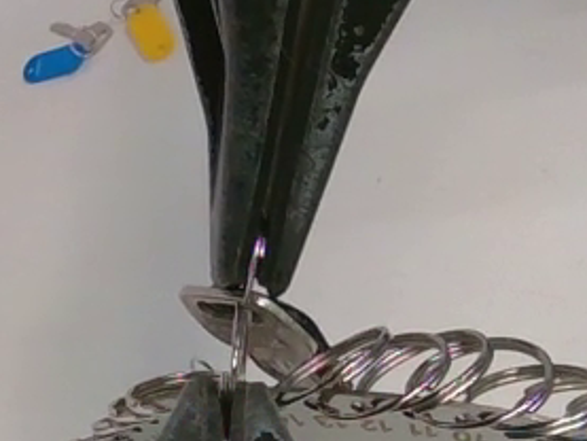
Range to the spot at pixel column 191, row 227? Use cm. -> 48.6 centimeters
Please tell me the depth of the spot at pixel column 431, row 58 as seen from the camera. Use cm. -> 49.3 centimeters
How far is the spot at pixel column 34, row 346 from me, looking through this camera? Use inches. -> 18.9 inches
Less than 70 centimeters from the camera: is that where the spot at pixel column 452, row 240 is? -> Yes
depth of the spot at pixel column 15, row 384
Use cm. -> 47.0 centimeters
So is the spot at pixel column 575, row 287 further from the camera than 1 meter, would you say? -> No
